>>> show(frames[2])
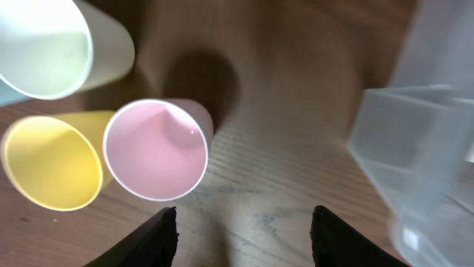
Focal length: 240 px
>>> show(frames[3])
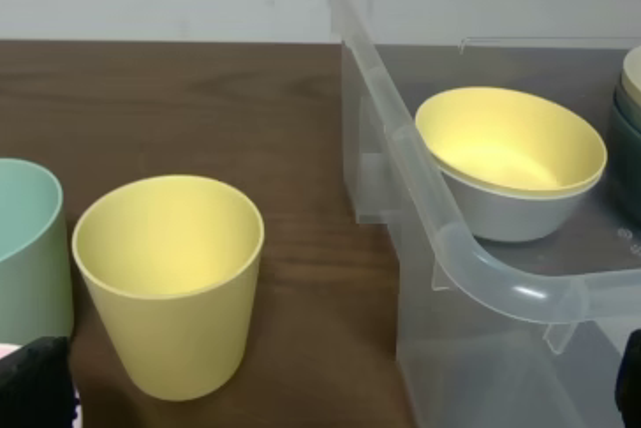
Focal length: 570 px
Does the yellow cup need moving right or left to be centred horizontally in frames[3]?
right
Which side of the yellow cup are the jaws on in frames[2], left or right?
right
